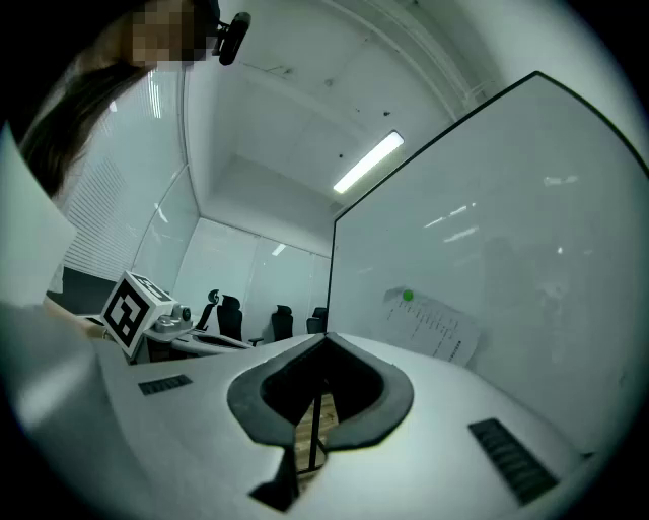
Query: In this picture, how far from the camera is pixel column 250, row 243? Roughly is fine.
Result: 2.7 metres or so.
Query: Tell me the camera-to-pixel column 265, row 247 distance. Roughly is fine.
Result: Close to 2.8 metres.
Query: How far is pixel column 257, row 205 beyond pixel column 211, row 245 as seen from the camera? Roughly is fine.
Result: My estimate is 0.5 metres.
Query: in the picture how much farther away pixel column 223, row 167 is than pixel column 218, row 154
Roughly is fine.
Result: Estimated 0.4 metres.
